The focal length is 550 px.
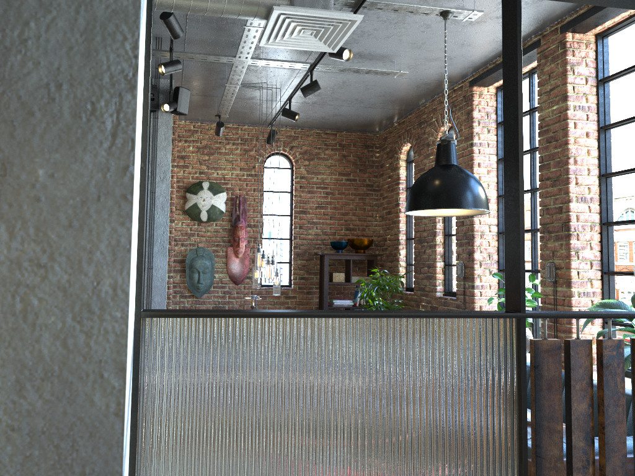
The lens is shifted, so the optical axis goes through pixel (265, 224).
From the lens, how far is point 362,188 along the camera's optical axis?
7.30 m

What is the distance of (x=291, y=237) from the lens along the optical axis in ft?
23.5

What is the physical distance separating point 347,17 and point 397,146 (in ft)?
12.9

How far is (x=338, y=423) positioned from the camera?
0.98 meters

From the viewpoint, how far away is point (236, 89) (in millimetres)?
5254

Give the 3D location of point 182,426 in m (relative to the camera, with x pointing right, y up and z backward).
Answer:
(-0.14, -0.35, -0.93)

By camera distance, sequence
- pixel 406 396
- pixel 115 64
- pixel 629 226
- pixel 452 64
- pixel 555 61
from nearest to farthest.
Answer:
pixel 115 64, pixel 406 396, pixel 629 226, pixel 555 61, pixel 452 64

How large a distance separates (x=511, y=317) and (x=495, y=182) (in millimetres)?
4394

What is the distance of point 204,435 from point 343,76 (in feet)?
15.5

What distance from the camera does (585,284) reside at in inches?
149

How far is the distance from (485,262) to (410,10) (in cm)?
248

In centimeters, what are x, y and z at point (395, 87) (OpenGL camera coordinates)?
(132, 138, -554)

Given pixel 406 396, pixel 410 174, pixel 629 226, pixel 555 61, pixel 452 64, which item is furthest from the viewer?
pixel 410 174

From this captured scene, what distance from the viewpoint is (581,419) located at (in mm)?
1072

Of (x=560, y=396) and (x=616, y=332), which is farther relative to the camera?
(x=616, y=332)

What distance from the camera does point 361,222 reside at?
7.26m

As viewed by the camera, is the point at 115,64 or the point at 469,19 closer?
the point at 115,64

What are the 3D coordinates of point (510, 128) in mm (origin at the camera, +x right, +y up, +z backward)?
(491, 192, -1099)

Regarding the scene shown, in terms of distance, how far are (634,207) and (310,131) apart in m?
4.21

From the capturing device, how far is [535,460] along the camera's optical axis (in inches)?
41.4

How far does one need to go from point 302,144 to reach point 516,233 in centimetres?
621

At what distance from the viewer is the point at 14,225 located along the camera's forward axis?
78cm
